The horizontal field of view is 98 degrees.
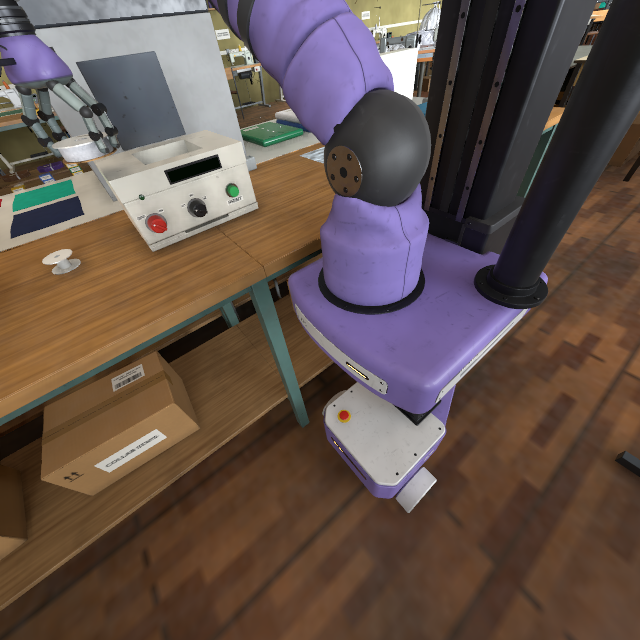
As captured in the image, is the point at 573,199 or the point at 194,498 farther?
the point at 194,498

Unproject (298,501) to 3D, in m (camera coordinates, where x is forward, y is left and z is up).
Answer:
(1.027, 0.080, -0.677)

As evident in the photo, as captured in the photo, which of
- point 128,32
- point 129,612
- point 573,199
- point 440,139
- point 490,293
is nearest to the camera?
point 573,199

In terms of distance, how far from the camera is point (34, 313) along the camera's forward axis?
555 millimetres

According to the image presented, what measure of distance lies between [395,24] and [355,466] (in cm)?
1162.3

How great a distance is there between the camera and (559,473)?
3.306 ft

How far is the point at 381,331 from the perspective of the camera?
0.36 metres

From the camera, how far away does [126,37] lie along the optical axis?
763mm

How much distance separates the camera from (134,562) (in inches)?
37.43

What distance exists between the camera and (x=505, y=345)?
1404mm

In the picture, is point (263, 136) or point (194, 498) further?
point (263, 136)

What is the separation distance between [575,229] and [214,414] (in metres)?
2.68

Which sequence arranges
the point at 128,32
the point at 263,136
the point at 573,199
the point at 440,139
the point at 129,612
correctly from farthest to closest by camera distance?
the point at 263,136 → the point at 129,612 → the point at 128,32 → the point at 440,139 → the point at 573,199

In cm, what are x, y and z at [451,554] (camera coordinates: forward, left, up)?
(88.7, -42.3, -75.5)

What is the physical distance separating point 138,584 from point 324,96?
140.2 centimetres

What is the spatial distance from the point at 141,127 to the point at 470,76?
72.0 centimetres

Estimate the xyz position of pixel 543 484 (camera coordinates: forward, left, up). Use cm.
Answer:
(99.0, -80.3, -59.1)

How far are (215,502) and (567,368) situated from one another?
5.379 feet

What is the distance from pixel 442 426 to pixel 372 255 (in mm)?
814

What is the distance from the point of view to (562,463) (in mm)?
1028

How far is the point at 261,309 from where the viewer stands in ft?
2.23

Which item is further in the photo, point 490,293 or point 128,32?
point 128,32

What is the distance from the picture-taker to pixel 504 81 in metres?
0.33
